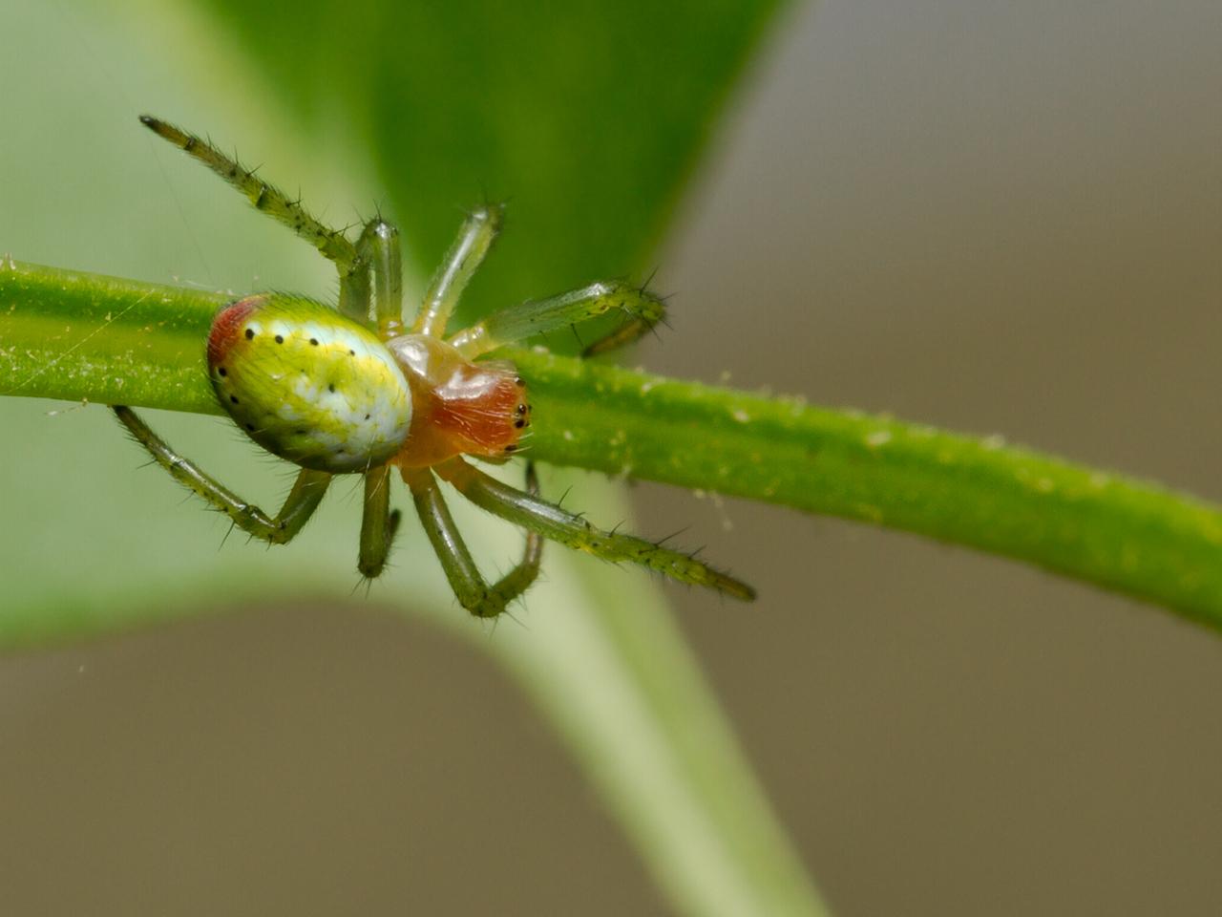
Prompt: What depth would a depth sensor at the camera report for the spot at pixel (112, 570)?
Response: 4.0 cm

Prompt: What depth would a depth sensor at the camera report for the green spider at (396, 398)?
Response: 3.5 cm

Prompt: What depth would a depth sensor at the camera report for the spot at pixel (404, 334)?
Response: 3.8 cm

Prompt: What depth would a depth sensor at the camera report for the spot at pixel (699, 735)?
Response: 4.0 cm

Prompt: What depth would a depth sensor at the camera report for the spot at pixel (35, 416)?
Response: 3.9 cm

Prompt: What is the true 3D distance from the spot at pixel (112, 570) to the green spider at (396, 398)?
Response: 0.9 cm

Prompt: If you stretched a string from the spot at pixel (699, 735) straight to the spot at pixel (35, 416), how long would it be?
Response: 1.5 cm

